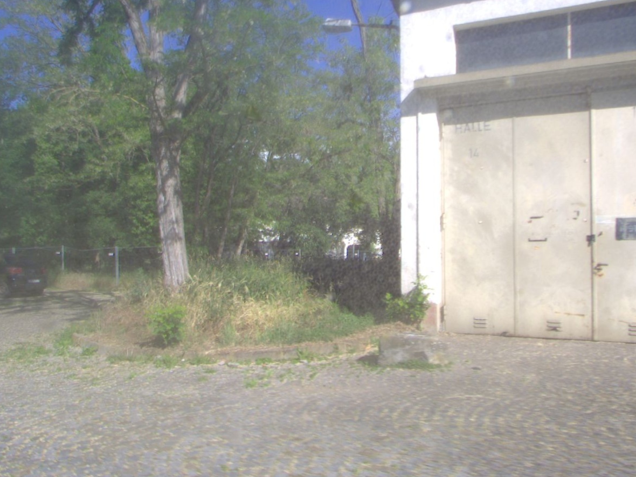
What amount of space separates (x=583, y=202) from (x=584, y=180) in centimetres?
30

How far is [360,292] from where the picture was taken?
11974 millimetres

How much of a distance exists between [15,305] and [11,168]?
25749 millimetres

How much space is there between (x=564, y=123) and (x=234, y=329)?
578 centimetres

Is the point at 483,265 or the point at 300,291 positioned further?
the point at 300,291

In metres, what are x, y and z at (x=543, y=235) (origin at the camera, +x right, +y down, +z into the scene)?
(3.41, -0.05, 8.02)

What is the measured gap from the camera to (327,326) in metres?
8.59

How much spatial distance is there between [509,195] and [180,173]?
611 centimetres

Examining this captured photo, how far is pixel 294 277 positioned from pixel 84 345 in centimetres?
427

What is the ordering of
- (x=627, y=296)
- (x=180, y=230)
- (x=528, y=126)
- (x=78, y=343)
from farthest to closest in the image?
(x=180, y=230) → (x=78, y=343) → (x=528, y=126) → (x=627, y=296)

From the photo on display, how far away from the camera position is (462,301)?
8475mm

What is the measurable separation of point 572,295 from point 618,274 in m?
0.68

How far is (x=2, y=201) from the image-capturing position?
3800cm

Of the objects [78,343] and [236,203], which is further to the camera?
[236,203]

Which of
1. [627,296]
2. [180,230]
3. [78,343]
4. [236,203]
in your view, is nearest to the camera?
[627,296]

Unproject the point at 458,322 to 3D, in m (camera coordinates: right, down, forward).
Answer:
(2.26, 1.29, 8.48)

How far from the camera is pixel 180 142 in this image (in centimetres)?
1023

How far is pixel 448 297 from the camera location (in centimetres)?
858

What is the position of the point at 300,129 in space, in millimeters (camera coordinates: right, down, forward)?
(-352, -2097, 10571)

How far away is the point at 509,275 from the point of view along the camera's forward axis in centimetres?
821

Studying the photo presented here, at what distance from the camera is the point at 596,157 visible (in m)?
7.77

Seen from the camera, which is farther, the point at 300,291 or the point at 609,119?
the point at 300,291

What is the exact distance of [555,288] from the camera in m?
7.94
